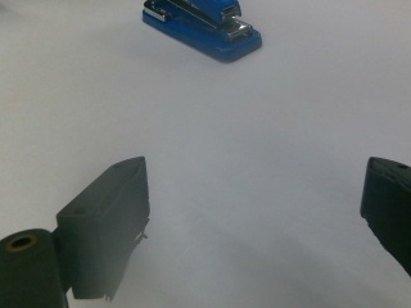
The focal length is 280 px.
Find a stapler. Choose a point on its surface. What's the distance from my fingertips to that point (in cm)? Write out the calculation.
Where the fingertips would meet: at (251, 169), depth ≈ 11.2 cm
Stapler: at (206, 25), depth ≈ 24.3 cm
Forward = object depth - fingertip depth = 24.3 - 11.2 = 13.1 cm
Right of the fingertips ≈ -2.9 cm
Down from the fingertips ≈ -11.9 cm
Distance = sqrt(forward^2 + right^2 + down^2) = sqrt(13.1^2 + (-2.9)^2 + (-11.9)^2) = 17.9 cm
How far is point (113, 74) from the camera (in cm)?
22.8
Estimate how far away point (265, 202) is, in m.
0.147
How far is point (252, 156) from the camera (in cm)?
16.8
